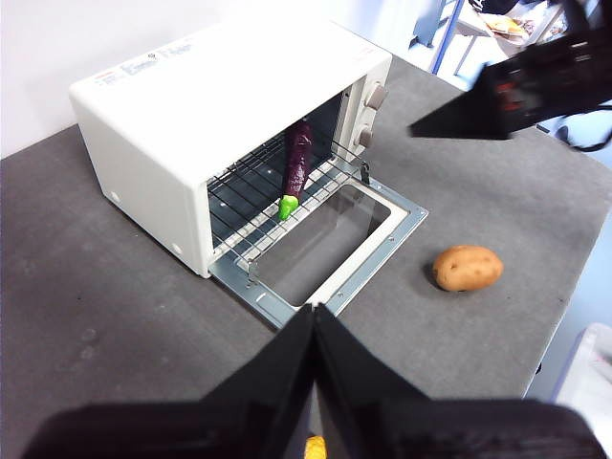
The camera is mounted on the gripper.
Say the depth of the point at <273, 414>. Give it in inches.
2.8
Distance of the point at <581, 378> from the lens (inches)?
21.9
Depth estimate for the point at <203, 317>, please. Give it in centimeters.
54.8
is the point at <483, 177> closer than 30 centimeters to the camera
No
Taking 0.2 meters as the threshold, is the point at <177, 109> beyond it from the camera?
Yes
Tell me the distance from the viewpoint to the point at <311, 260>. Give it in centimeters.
62.1
